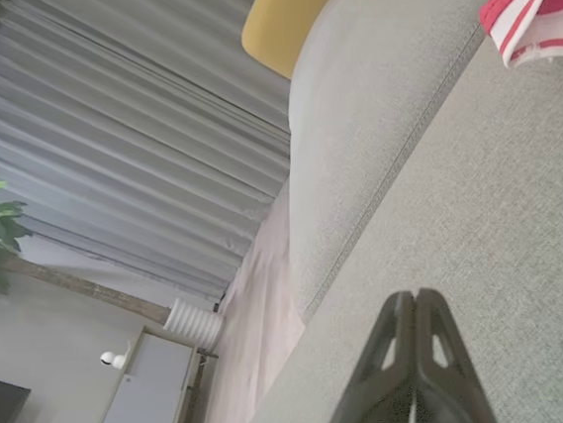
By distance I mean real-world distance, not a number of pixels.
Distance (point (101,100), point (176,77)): 1.7 ft
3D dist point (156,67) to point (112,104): 1.3 ft
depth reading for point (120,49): 11.9 ft
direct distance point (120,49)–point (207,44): 1.8 ft
